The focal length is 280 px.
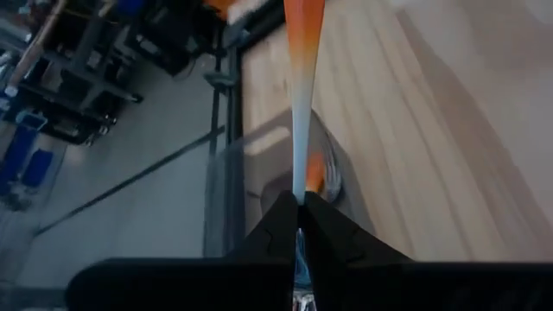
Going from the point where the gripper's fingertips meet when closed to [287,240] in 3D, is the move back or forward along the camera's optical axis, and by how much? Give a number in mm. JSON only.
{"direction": "back", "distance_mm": 43}

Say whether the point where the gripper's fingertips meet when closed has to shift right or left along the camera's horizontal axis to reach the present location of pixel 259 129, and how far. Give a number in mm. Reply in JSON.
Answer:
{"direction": "left", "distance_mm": 37}

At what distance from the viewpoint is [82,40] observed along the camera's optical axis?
2912 millimetres

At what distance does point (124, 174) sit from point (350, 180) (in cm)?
287.7

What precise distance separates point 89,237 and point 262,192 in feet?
9.82

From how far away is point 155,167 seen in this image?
2388 mm

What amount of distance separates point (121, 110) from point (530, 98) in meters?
3.96

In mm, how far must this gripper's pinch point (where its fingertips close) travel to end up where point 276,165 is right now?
238

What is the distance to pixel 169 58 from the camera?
2.69 meters

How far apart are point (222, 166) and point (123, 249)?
87.71 inches

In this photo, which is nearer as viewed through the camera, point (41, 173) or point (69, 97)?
point (69, 97)

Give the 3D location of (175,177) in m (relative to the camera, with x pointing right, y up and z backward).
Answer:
(-0.778, -0.148, -2.120)

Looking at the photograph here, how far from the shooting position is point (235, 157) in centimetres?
38.5

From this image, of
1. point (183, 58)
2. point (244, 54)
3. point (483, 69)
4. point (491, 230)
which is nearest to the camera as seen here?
point (491, 230)

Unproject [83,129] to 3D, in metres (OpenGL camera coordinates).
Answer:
(-2.425, 0.360, -3.447)

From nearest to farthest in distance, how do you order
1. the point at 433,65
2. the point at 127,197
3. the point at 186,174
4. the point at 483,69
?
the point at 483,69 → the point at 433,65 → the point at 186,174 → the point at 127,197

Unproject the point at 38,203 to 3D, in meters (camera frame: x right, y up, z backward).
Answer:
(-3.516, -0.666, -4.055)

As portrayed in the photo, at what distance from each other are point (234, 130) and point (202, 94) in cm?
209.7

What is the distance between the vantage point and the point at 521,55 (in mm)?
235

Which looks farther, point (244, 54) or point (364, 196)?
point (244, 54)

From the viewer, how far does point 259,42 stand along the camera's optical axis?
49.6 centimetres

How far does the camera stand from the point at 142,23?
244.5 cm

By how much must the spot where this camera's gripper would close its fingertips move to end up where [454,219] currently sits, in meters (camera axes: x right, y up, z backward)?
(0.129, -0.030, -0.109)

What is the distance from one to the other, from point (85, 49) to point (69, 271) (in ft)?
7.34

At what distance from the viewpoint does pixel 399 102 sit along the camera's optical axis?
28.7cm

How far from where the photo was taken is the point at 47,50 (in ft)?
8.74

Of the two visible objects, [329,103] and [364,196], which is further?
[329,103]
